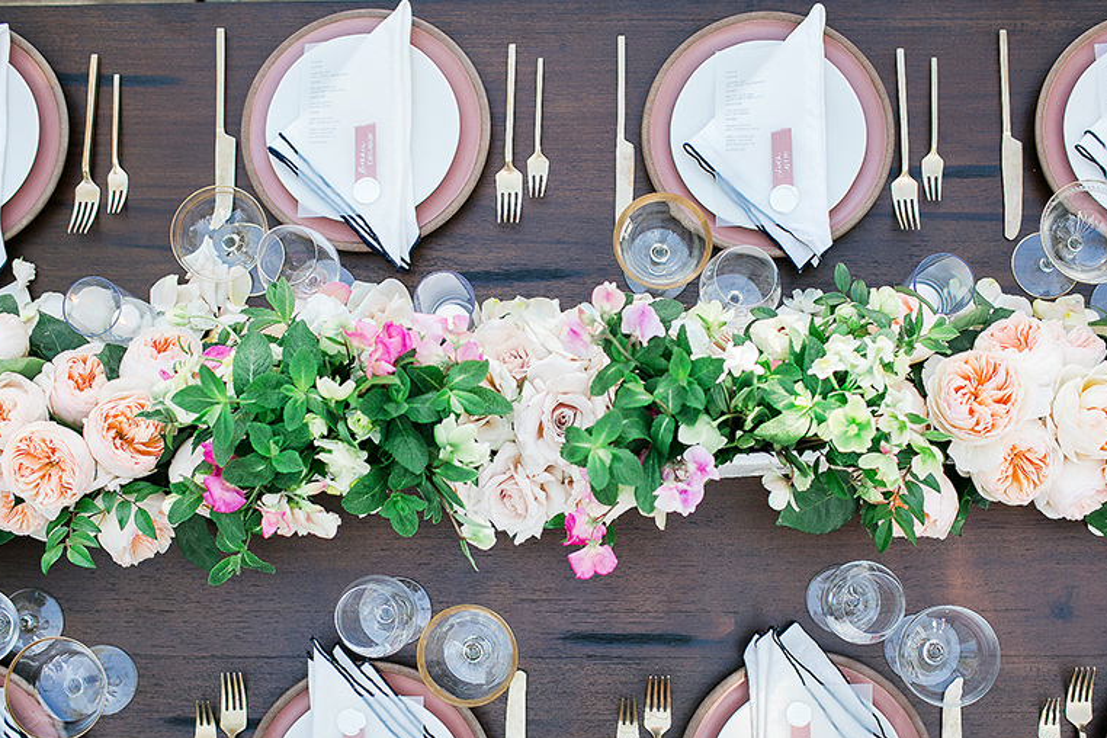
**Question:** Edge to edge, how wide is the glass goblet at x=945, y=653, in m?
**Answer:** 0.103

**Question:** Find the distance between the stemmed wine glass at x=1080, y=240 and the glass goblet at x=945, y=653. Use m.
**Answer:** 0.448

